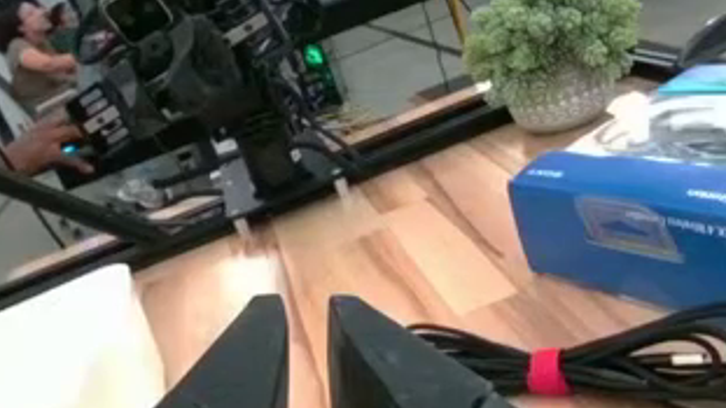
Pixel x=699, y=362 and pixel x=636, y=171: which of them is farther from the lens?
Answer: Pixel x=636, y=171.
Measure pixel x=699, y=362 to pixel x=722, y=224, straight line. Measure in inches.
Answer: 2.5 inches.
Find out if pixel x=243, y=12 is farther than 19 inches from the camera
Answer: Yes.
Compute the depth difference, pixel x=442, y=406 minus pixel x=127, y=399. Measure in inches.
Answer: -13.5 inches.
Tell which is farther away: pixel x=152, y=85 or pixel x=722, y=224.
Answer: Pixel x=152, y=85.
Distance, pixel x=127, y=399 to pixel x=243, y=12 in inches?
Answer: 13.2 inches.
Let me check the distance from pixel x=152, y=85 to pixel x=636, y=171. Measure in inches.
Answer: 13.7 inches.
